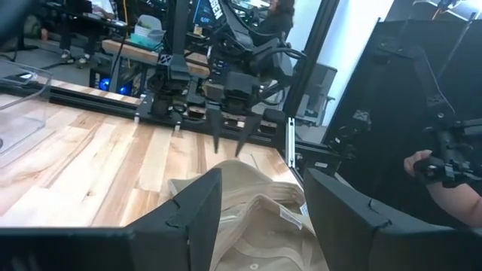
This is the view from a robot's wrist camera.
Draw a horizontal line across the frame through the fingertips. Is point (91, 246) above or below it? below
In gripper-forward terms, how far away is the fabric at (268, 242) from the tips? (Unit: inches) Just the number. 5.8
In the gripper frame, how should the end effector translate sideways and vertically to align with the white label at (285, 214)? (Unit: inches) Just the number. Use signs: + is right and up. [+1.6, -5.4]
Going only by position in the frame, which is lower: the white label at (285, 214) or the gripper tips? the white label at (285, 214)
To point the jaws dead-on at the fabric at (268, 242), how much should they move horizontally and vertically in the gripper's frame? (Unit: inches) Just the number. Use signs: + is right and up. [+0.9, -6.8]
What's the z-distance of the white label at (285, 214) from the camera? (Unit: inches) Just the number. 11.8
